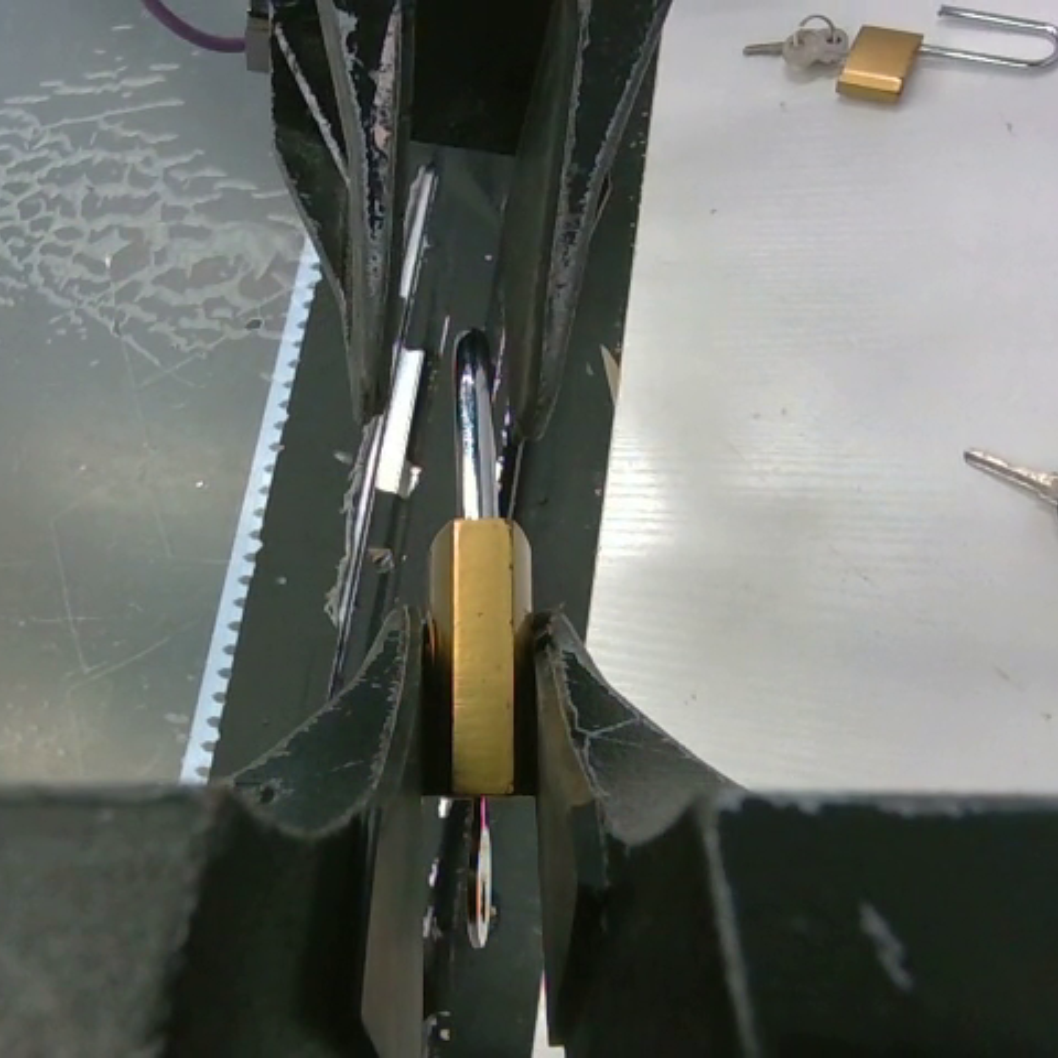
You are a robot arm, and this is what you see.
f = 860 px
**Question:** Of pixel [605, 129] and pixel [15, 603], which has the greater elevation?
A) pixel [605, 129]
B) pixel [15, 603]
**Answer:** A)

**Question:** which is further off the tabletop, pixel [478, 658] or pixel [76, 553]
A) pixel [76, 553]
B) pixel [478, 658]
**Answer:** B)

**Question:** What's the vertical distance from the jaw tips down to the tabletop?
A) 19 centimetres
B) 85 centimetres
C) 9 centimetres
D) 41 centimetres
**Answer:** A)

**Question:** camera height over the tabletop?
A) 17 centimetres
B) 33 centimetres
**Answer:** B)

